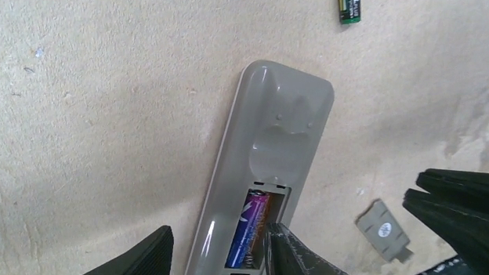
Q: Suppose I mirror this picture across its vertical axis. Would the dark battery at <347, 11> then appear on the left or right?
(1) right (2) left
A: (2) left
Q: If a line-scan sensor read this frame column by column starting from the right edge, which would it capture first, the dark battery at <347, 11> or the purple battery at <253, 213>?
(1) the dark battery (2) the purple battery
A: (1) the dark battery
